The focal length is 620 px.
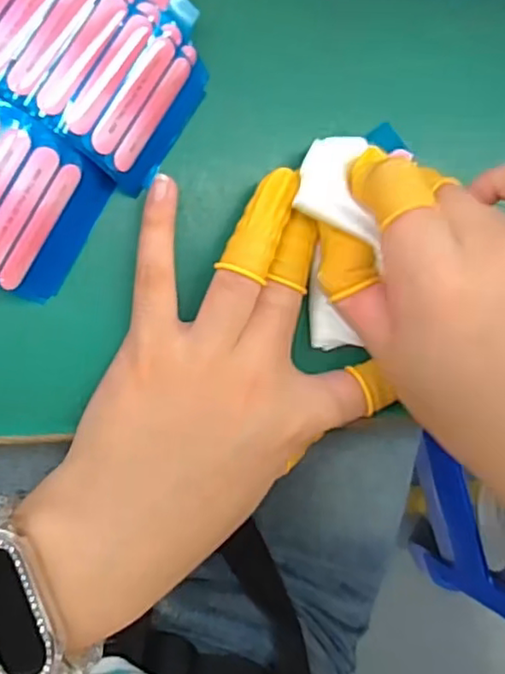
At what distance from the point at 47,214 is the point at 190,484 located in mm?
110

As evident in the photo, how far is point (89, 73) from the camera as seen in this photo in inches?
8.29

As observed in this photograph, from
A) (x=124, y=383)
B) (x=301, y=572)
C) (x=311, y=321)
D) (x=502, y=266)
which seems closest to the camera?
(x=502, y=266)

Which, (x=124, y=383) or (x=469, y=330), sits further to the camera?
(x=124, y=383)

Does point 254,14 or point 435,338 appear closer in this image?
point 435,338

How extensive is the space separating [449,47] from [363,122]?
0.182ft

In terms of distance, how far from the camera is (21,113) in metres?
0.204

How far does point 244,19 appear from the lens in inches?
9.96

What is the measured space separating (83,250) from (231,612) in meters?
0.291

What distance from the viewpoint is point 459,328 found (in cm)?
20.7

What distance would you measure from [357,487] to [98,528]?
12.77 inches

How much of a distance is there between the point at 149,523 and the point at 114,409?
4.1 centimetres

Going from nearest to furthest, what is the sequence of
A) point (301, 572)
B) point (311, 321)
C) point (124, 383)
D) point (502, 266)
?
point (502, 266), point (124, 383), point (311, 321), point (301, 572)

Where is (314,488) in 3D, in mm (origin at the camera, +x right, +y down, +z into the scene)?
(45, 114, 506)

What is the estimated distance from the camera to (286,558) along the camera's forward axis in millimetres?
481

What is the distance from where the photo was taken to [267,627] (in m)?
0.438

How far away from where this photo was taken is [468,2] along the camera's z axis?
0.274 meters

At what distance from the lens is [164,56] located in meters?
0.223

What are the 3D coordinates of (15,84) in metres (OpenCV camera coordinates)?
(-0.082, -0.088, 0.201)

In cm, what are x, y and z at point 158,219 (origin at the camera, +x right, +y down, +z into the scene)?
(-3.6, -4.5, 23.2)

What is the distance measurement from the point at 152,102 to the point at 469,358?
0.478ft

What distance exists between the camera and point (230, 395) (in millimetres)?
236

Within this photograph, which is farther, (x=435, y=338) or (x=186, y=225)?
(x=186, y=225)
